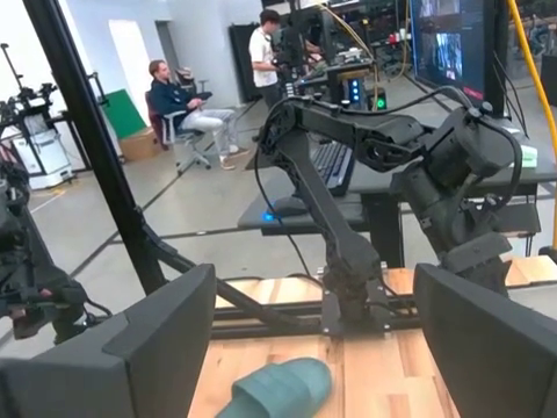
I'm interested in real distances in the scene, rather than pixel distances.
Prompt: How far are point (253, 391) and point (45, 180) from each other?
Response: 5656 millimetres.

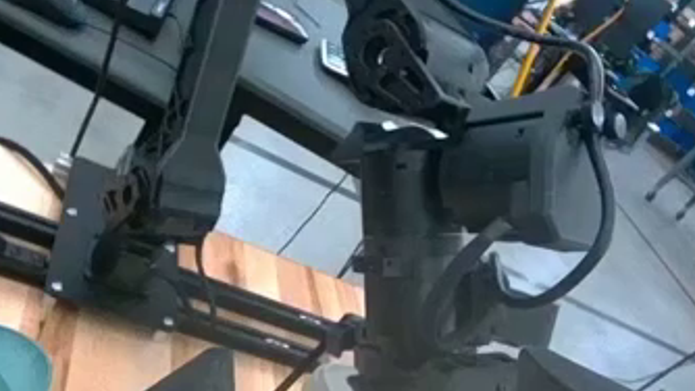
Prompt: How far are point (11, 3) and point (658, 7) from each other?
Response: 4538 millimetres.

